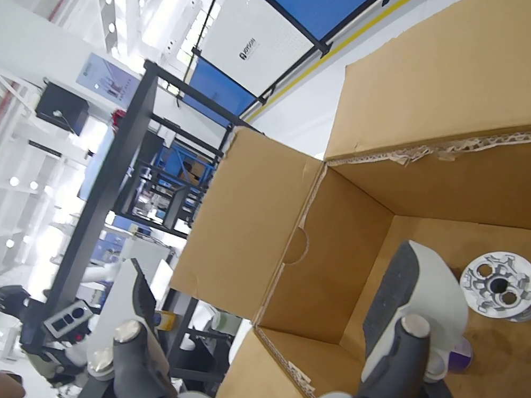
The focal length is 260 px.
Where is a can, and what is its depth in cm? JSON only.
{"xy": [462, 356], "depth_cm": 24.4}
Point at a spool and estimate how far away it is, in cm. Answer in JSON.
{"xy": [502, 287], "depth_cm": 20.7}
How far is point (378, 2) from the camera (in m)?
1.980
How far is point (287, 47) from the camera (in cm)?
260.8
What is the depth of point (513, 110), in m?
0.149
